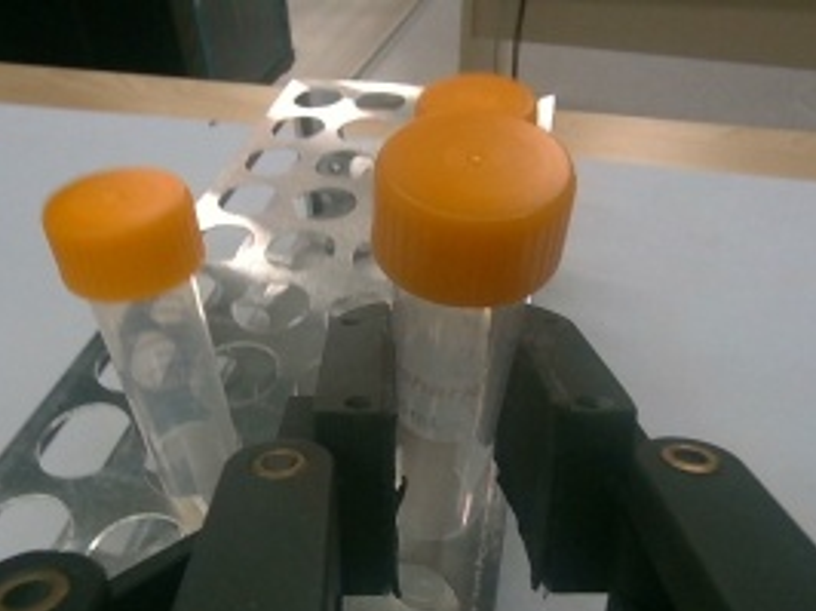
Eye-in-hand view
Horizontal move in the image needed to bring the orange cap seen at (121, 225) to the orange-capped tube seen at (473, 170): right.
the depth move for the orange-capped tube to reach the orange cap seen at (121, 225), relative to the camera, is farther
